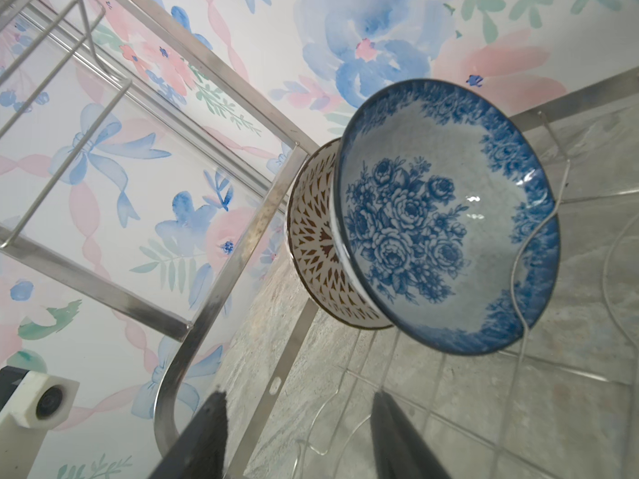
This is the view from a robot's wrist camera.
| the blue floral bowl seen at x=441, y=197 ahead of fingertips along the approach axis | 9.3 cm |
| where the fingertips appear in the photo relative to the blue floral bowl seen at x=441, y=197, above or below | below |
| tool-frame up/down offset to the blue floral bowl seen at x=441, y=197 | up: 3.3 cm |
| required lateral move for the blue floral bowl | right |
